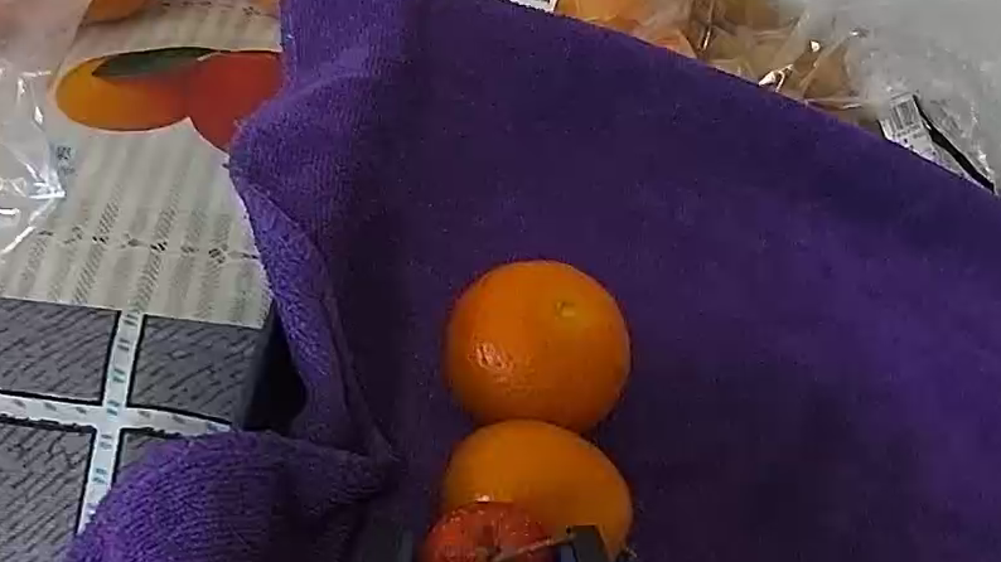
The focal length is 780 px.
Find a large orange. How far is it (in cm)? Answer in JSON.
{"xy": [533, 338], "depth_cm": 15.1}
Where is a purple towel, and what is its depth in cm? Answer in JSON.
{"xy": [870, 355], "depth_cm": 21.6}
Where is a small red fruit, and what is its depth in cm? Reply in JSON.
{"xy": [484, 560], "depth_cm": 11.0}
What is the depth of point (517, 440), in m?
0.138
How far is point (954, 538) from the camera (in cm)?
18.4
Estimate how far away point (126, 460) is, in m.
0.141
